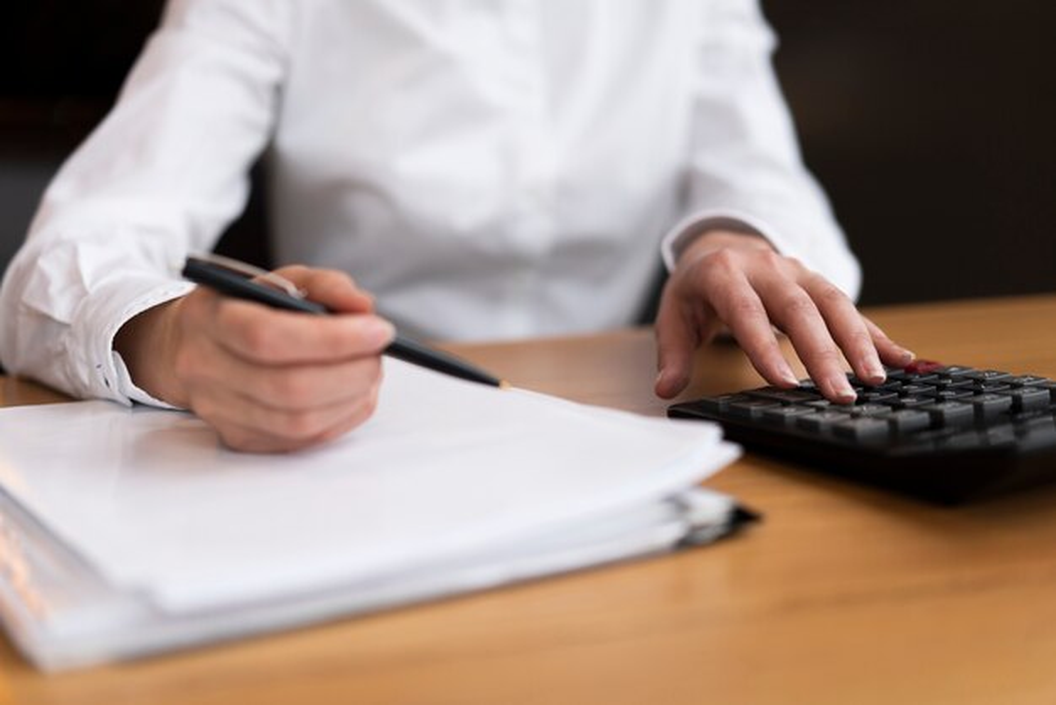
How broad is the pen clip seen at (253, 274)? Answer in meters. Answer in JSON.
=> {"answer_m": 0.004}
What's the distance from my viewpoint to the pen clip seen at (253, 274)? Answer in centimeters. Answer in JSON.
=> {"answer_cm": 68.0}
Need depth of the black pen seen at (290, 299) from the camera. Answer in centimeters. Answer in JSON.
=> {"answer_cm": 64.7}
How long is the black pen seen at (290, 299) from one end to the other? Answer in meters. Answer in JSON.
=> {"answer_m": 0.125}
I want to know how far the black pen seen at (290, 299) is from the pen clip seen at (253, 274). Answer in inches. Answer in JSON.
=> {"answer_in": 1.6}
